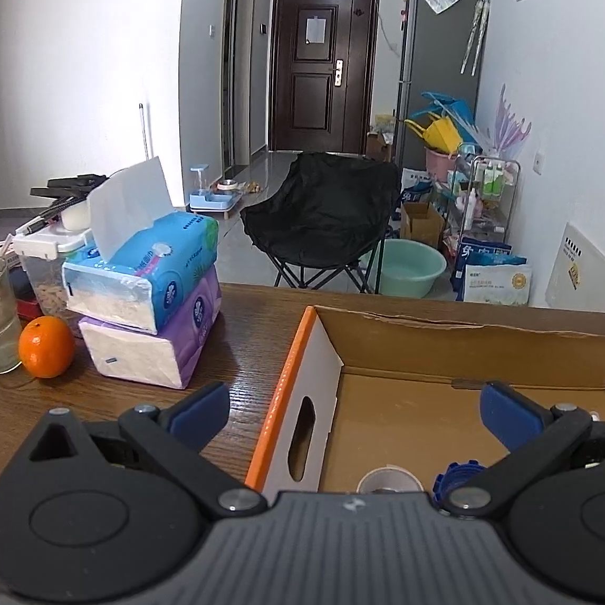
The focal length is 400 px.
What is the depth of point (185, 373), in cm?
32.2
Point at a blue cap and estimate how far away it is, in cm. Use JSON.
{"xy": [456, 474], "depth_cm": 24.8}
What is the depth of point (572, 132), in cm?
125.8
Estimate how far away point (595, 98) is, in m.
1.070
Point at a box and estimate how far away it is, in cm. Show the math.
Location: (424, 224)
Endpoints: (402, 216), (443, 229)
Size in pixels = √((443 − 402)² + (229 − 216)²) = 43 px
Physical size ≈ 23.7 cm
Distance from the camera = focal length × physical size ÷ size in pixels = 400 × 23.7 ÷ 43 = 220.5 cm
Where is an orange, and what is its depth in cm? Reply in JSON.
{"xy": [46, 344], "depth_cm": 28.4}
